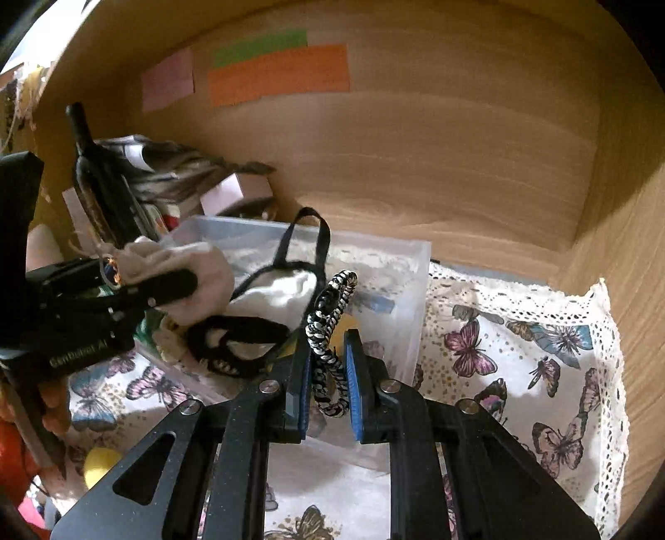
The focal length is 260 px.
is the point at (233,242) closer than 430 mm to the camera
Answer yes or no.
Yes.
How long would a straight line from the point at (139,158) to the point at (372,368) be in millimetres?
341
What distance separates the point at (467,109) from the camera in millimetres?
200
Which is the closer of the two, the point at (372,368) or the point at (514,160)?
point at (372,368)
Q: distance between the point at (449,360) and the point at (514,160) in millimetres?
230
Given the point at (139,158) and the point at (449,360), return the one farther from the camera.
point at (139,158)
